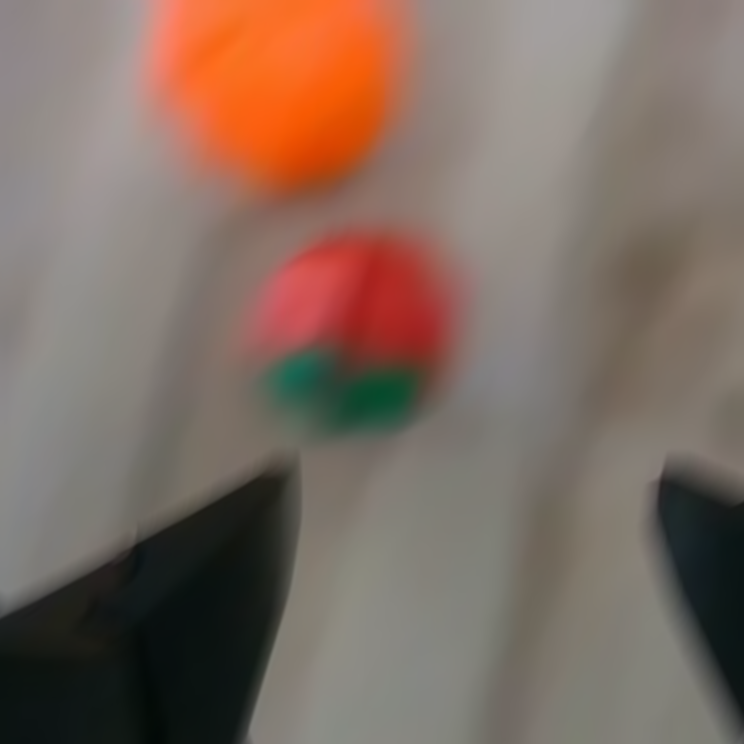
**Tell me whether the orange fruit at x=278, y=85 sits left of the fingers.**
Yes

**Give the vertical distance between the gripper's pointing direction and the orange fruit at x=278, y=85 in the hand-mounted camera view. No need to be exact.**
6 centimetres up

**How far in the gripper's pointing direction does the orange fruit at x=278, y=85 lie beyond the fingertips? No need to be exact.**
5 centimetres

